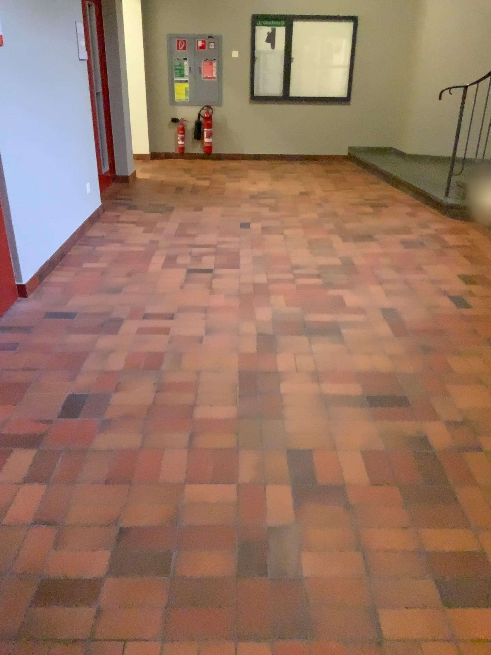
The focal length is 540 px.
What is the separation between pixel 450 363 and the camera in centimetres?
292

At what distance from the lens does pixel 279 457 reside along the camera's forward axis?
219cm

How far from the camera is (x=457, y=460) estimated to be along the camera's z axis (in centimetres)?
218

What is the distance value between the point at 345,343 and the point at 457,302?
1.08 meters

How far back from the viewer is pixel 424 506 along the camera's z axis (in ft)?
6.41

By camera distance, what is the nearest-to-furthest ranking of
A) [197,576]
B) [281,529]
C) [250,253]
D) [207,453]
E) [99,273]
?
1. [197,576]
2. [281,529]
3. [207,453]
4. [99,273]
5. [250,253]

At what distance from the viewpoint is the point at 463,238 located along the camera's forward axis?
4977 millimetres

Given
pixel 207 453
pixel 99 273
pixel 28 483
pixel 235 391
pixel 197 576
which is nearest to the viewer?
pixel 197 576

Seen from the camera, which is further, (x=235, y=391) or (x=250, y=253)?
(x=250, y=253)

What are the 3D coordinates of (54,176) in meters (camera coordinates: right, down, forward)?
(-1.43, -1.08, 4.07)

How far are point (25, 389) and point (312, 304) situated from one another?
6.00 ft

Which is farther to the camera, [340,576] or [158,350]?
[158,350]

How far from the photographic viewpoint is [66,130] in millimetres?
4391

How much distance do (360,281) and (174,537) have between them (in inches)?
102

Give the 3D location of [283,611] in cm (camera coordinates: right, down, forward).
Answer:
(11, 85, 158)

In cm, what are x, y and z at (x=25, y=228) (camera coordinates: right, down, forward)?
(-142, -60, 351)

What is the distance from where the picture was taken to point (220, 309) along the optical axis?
3.47 metres

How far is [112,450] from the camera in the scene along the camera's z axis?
2.22 meters

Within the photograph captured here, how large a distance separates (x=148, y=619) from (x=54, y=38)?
3.97 meters

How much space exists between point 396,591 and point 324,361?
1.40m

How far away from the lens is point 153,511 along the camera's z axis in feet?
6.29

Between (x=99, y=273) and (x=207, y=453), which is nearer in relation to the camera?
(x=207, y=453)

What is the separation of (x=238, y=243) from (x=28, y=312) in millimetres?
1942
